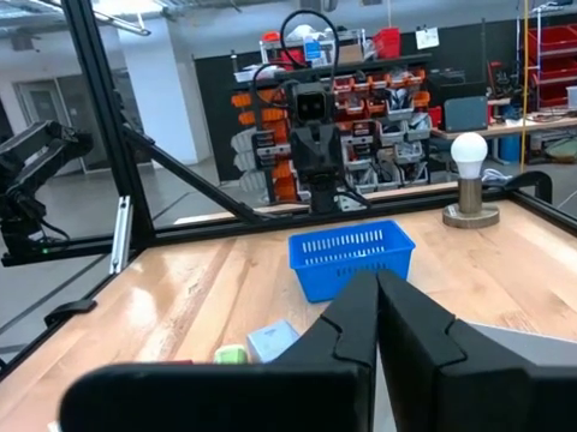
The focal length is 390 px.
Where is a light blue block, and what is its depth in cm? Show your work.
Pixel: (277, 336)
Endpoints: (250, 352), (294, 330)
Size in pixels = sqrt((294 - 250)**2 + (352 - 330)**2) = 49 px
Real size ~ 4.6 cm
Distance = focal length * real size / size in pixels = 390 * 4.6 / 49 = 36.6 cm
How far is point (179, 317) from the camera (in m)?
0.489
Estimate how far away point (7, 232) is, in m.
0.736
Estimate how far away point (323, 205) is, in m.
0.754
